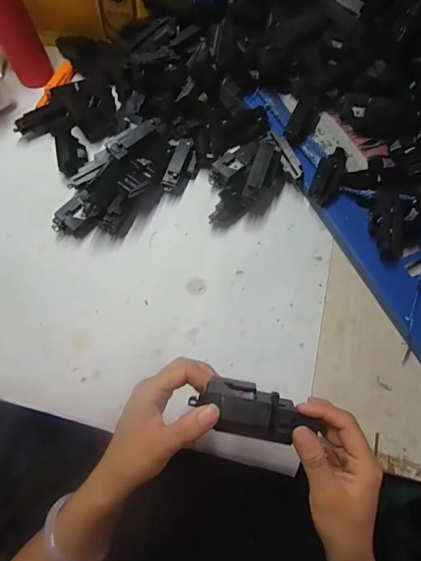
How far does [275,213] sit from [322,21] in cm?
36.0

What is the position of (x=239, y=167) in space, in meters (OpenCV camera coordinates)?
(0.046, -0.174, 0.526)

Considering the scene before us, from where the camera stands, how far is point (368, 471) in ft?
0.865

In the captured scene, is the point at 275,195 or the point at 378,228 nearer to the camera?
the point at 378,228

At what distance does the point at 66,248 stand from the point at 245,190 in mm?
275

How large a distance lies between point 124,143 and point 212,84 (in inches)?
7.67

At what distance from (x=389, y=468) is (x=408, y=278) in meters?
0.237

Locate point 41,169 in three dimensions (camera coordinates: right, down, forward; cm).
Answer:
(-27.7, -18.2, 57.8)

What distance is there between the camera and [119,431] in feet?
0.970

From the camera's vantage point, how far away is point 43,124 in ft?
1.953

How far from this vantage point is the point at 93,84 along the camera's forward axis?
640mm

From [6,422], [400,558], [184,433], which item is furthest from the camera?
[6,422]

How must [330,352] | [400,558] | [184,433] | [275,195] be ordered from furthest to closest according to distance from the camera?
1. [400,558]
2. [275,195]
3. [330,352]
4. [184,433]

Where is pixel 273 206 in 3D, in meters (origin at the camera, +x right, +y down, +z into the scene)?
(0.100, -0.116, 0.540)

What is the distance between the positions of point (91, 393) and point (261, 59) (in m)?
0.581

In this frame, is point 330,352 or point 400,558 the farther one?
point 400,558

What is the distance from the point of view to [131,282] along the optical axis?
0.501 meters

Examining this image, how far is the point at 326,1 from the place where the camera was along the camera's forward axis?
1.900ft

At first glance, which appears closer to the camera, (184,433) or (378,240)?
(184,433)

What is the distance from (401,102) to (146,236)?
0.471 m

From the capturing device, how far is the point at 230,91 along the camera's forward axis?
59.4cm

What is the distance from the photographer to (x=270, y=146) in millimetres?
492

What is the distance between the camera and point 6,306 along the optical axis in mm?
487
